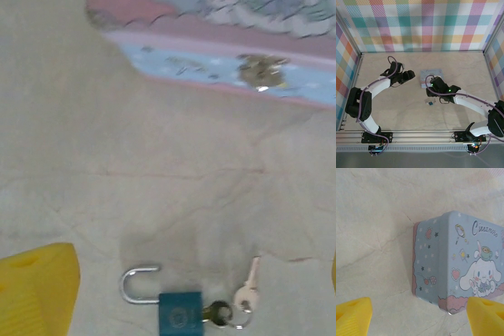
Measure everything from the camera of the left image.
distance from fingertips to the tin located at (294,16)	4 inches
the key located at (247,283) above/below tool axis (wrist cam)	Down 4 inches
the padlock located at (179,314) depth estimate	8 inches
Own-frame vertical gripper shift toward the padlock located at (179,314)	Down
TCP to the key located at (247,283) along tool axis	3 inches
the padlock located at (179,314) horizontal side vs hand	Left
